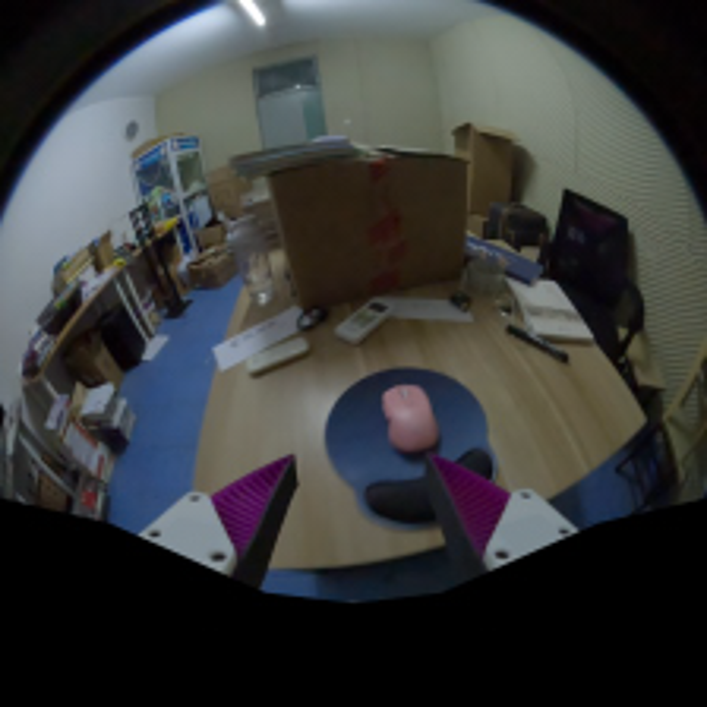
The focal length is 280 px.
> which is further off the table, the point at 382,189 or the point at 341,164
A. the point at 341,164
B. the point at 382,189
A
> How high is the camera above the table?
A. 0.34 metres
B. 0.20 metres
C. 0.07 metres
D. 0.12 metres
A
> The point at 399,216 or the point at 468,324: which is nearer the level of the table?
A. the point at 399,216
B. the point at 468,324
B
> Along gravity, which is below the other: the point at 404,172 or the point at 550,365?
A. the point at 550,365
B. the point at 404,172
A
